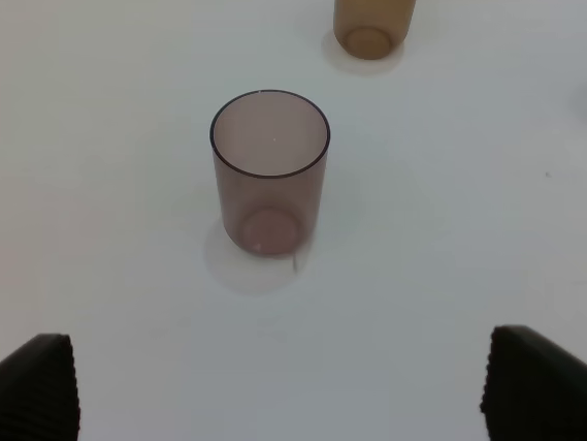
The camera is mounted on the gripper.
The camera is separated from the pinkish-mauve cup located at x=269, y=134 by 36.5 centimeters.
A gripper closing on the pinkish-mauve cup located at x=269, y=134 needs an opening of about 5.8 centimeters.
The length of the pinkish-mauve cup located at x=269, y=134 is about 10.0 centimeters.
